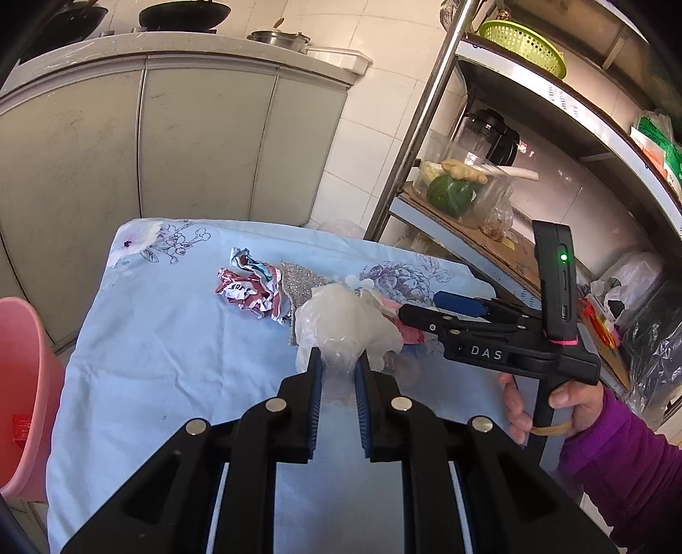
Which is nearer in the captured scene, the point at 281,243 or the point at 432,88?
the point at 281,243

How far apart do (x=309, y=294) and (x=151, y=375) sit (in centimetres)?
14.5

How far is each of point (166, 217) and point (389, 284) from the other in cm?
62.4

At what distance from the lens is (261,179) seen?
2.653 ft

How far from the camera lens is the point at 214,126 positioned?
0.534 meters

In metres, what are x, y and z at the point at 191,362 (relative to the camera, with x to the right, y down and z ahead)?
(-0.117, 0.058, 0.180)

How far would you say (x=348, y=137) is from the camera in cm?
92.8

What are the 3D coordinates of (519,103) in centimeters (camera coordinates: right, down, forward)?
(46.0, -47.5, 42.3)

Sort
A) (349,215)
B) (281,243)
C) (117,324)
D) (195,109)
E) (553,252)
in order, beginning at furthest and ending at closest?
(349,215) → (195,109) → (281,243) → (117,324) → (553,252)

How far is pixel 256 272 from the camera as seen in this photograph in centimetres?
20.9

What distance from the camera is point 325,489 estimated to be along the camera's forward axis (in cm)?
14.2

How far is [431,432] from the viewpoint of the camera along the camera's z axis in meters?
0.063

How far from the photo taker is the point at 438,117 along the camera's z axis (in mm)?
702

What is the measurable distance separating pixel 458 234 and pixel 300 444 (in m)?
0.506

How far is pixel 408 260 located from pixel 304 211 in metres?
0.878

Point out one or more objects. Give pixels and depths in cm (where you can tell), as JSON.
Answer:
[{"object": "blue floral cloth", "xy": [171, 341], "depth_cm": 18.5}, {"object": "green basket", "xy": [524, 47]}, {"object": "pink bin", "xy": [21, 396]}, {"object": "crumpled clear plastic bag", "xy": [341, 324]}, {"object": "metal shelf rack", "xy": [426, 111], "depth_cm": 41.0}]

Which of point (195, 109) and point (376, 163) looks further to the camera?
point (376, 163)

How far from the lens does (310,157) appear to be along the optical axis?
3.070 ft
